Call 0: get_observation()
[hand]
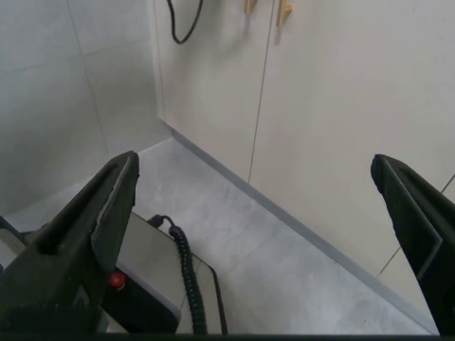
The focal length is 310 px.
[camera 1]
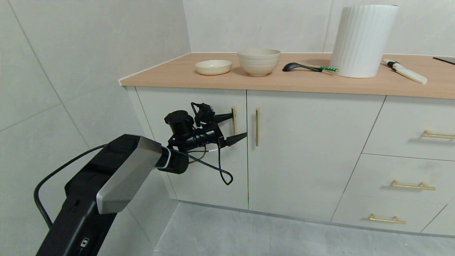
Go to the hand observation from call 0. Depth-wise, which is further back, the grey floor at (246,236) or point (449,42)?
the grey floor at (246,236)
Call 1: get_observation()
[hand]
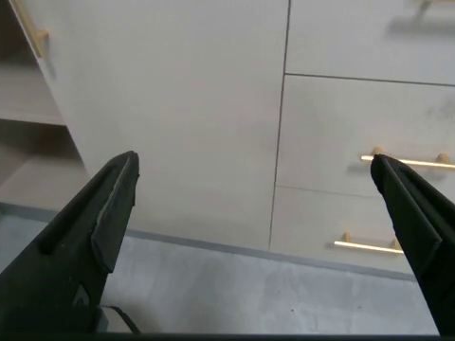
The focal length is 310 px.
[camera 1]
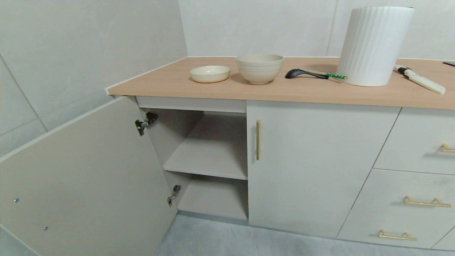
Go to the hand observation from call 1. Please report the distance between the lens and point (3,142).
34.1in
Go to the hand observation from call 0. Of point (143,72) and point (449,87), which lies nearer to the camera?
point (449,87)
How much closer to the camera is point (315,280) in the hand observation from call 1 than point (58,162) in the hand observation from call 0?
7.2in
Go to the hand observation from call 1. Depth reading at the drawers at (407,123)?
16.7in
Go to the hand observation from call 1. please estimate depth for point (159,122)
20.8in
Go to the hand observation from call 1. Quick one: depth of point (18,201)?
32.7in
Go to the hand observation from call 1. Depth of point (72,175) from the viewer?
34.9in
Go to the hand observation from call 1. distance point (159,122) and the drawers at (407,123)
15.1in
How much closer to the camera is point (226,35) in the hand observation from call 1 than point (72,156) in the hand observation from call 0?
22.2in
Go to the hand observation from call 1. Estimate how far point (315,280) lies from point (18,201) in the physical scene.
31.8in
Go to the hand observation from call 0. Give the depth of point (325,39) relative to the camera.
20.5in
